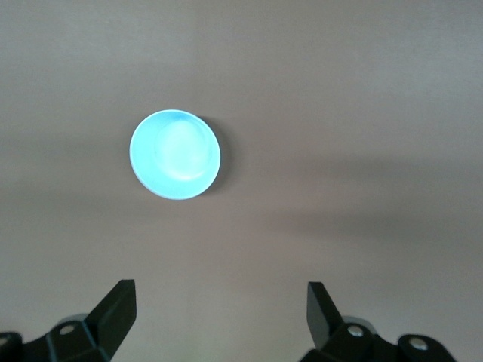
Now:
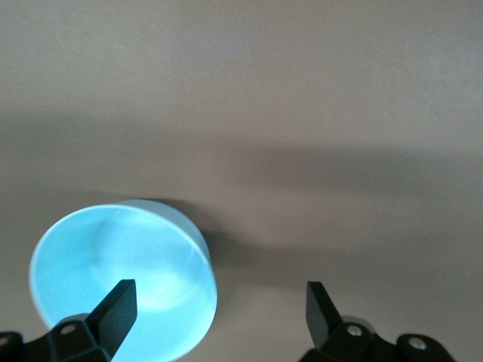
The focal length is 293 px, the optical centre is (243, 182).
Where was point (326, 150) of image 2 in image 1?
[273, 82]
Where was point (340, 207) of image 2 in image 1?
[283, 114]
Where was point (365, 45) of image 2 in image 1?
[287, 27]
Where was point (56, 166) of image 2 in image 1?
[134, 100]
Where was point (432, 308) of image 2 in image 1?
[339, 171]
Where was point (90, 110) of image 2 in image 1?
[151, 69]
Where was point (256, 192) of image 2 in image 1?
[239, 108]
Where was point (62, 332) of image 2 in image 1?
on the gripper
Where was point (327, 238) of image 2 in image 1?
[278, 132]
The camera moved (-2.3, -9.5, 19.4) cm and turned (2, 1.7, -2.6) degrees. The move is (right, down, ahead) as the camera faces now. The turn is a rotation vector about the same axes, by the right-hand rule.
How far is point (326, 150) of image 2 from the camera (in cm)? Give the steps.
Same point in image 1: (273, 82)
Lens distortion: small
Without the rotation = (273, 82) rotated by (-2, -1.7, 2.6) degrees = (268, 95)
Parallax in x = 268 - 326 = -58 px
Pixels from centre = 268 - 243 = 25 px
Depth = (focal length · move right - pixels from centre · move ahead) / parallax = (293 · (-2.3) - 25 · 19.4) / (-58) = (-673.9 - 485) / (-58) = -1158.9 / (-58) = 20.0 cm
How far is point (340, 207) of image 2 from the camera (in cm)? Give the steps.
Same point in image 1: (283, 114)
Lens distortion: small
Without the rotation = (283, 114) rotated by (-2, -1.7, 2.6) degrees = (277, 127)
Parallax in y = 127 - 207 = -80 px
Pixels from centre = 127 - 182 = -55 px
Depth = (focal length · move down - pixels from centre · move ahead) / parallax = (293 · (-9.5) - (-55) · 19.4) / (-80) = (-2783.5 - (-1067)) / (-80) = -1716.5 / (-80) = 21.5 cm
